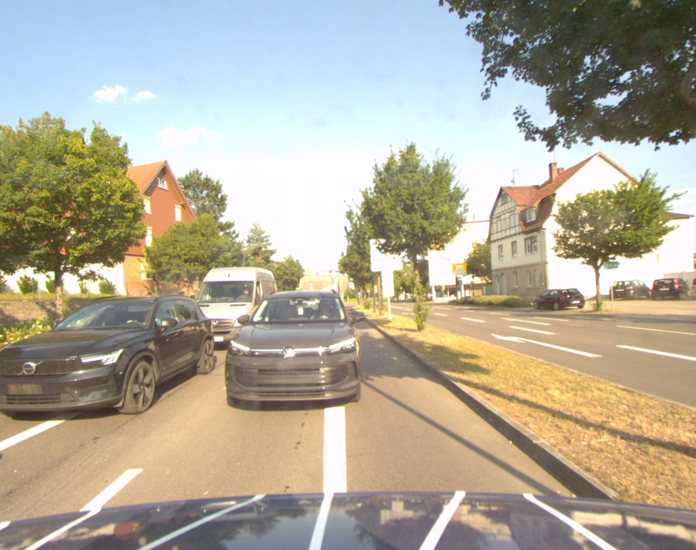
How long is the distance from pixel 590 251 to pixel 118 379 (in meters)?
25.0

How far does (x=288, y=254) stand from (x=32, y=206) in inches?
1550

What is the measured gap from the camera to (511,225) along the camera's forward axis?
130 feet

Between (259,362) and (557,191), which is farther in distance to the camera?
(557,191)

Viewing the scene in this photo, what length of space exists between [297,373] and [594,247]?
23.5 meters

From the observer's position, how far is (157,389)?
5637 mm

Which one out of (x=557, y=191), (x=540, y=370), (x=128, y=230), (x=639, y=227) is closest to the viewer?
(x=540, y=370)

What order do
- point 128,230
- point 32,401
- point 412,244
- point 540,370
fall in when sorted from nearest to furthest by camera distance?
point 32,401, point 540,370, point 412,244, point 128,230

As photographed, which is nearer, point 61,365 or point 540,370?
point 61,365

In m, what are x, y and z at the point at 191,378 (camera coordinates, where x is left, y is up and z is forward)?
(3.31, -2.17, 7.87)

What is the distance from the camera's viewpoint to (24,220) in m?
12.6

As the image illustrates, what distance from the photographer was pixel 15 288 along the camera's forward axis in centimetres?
2335

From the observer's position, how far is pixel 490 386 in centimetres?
617

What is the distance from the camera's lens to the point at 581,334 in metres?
13.8

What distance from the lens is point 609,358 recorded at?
906 centimetres

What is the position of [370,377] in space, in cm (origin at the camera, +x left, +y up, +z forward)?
(-43, -207, 772)

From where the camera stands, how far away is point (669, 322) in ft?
55.2

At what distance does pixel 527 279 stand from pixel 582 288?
4.71 metres

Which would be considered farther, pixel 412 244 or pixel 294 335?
pixel 412 244

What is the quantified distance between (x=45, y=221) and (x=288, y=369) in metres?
14.0

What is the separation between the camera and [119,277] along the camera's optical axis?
30798 millimetres

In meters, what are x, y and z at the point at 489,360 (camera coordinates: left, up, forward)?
(-3.04, -1.86, 8.49)

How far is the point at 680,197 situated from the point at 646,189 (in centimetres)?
147
